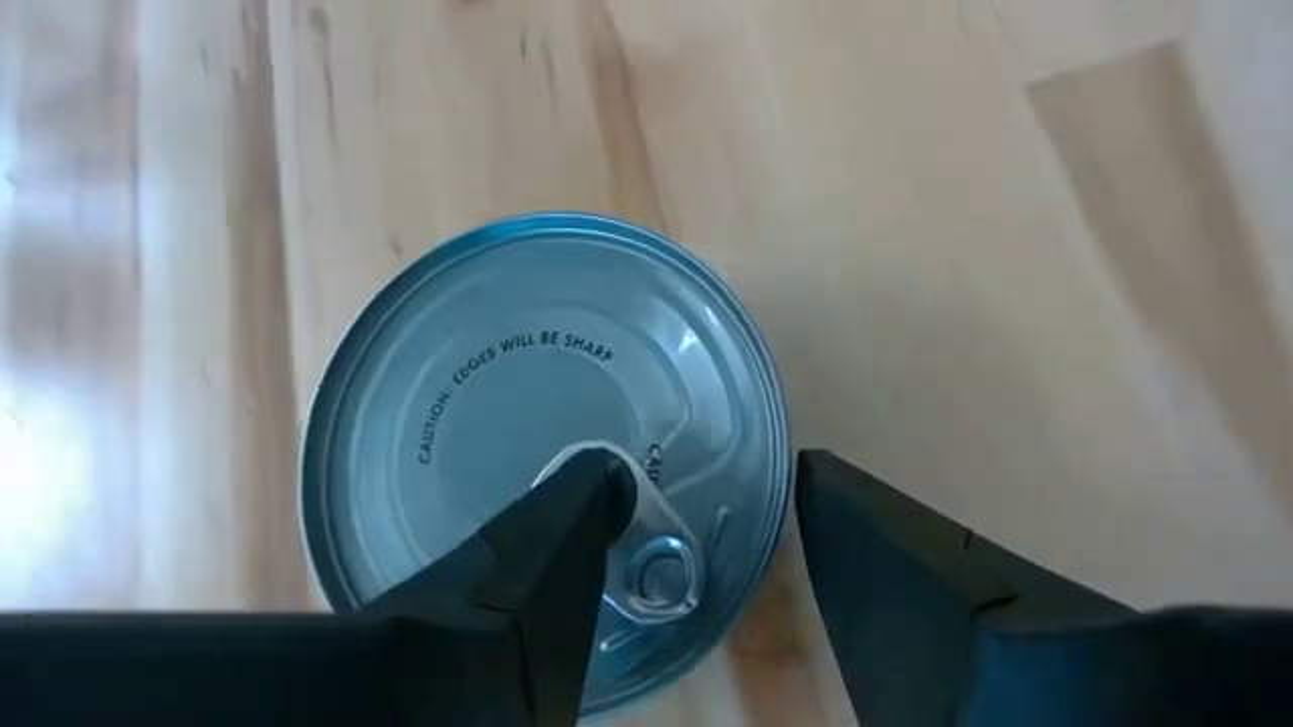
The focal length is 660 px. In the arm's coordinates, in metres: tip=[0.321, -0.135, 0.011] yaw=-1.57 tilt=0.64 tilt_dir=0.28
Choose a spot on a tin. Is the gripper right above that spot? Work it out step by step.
Tin: at (540, 455)
Spot straight below the gripper: (710, 483)
Offset right in the picture ≈ -0.029 m
Offset up in the picture ≈ 0.004 m
Picture right, in the arm's axes = (cos(yaw), sin(yaw)) = (cos(-1.57), sin(-1.57)) = (0.001, -1.000)
Picture up, in the arm's axes = (-sin(yaw), cos(yaw)) = (1.000, 0.001)
Move = offset right × picture right + offset up × picture up = -0.029 × (0.001, -1.000) + 0.004 × (1.000, 0.001) = (0.004, 0.029) m
New position = tip + move = (0.321, -0.135) + (0.004, 0.029) = (0.325, -0.106) m
Distance to move = √(0.004² + 0.029²) = 0.029 m
Lined up (within 0.02 m)? 0.029 ≥ 0.02, so no
